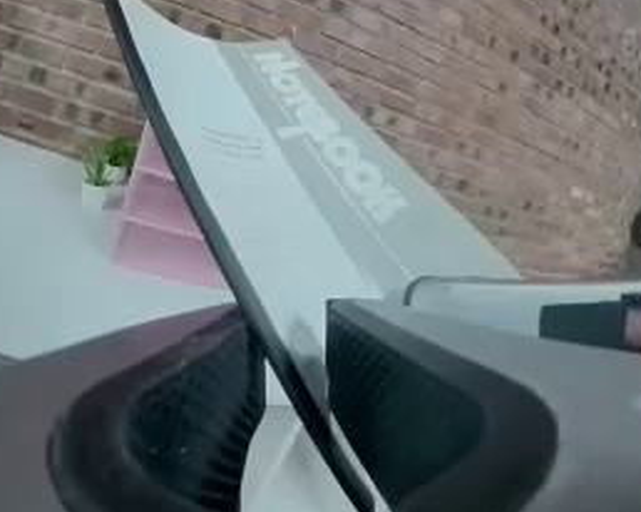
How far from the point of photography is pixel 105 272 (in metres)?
0.50

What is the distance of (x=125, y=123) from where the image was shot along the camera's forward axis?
2.482ft

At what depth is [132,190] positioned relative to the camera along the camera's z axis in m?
0.47

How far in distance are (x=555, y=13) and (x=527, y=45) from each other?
7.65 inches

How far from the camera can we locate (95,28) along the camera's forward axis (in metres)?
0.63

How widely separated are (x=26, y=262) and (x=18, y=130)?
48.7cm

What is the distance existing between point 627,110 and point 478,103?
38.98 inches

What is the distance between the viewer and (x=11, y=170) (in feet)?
1.90

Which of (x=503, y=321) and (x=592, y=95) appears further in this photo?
(x=592, y=95)

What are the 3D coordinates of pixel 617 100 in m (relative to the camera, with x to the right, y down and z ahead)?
(1.332, -0.571, 1.344)

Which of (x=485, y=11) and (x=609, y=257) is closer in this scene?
(x=485, y=11)

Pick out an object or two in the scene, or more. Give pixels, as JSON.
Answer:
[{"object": "notebook", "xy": [289, 157]}]

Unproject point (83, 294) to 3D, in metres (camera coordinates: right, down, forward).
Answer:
(-0.297, 0.066, 0.444)

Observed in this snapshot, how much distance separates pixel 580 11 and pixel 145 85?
64.16 inches

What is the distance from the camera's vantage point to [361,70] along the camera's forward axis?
88.7 centimetres

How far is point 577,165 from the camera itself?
4.572ft

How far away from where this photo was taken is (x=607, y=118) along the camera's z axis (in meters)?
1.36

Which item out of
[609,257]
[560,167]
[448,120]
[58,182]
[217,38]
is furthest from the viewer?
[609,257]
